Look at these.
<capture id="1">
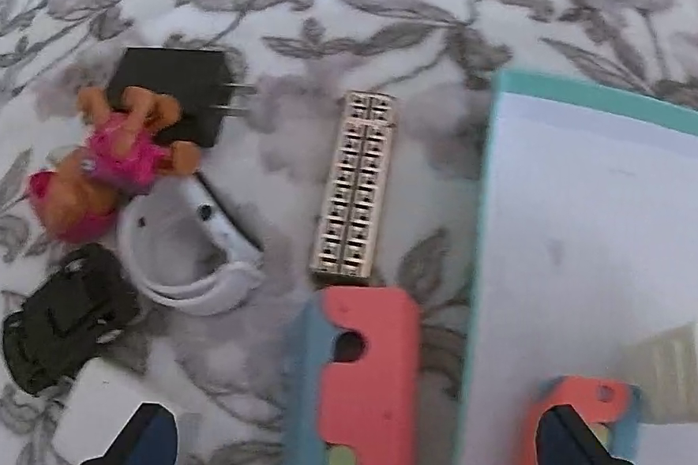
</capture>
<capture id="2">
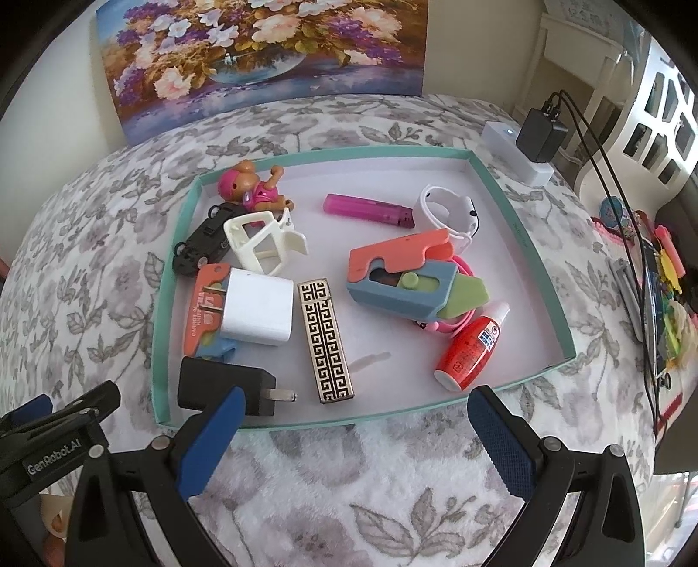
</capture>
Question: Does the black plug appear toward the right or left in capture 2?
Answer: right

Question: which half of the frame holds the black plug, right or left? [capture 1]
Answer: left

